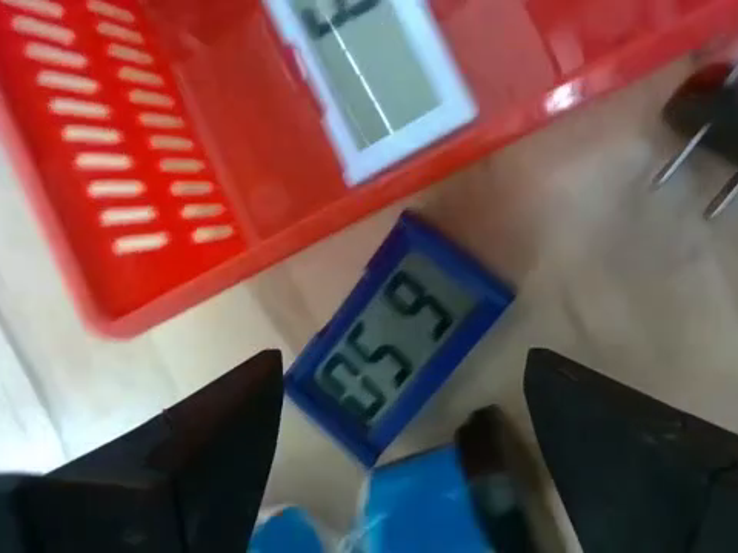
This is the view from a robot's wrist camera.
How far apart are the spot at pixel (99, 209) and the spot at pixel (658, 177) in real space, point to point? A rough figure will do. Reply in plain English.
Between the spot at pixel (99, 209) and the spot at pixel (658, 177), the distance is 13cm.
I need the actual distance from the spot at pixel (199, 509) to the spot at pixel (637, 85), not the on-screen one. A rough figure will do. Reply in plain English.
As the crow flies, the spot at pixel (199, 509) to the spot at pixel (637, 85) is 13cm.
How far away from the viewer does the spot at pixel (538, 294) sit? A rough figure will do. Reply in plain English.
The spot at pixel (538, 294) sits 13cm from the camera.
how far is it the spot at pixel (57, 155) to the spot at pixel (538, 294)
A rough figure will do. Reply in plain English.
Taking depth into account, the spot at pixel (57, 155) and the spot at pixel (538, 294) are 12cm apart.
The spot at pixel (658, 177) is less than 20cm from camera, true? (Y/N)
Y
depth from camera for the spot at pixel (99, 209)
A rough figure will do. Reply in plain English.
The z-distance from the camera to the spot at pixel (99, 209) is 11cm.
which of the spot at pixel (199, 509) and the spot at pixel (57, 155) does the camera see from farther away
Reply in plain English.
Between the spot at pixel (199, 509) and the spot at pixel (57, 155), the object deeper in the scene is the spot at pixel (57, 155).
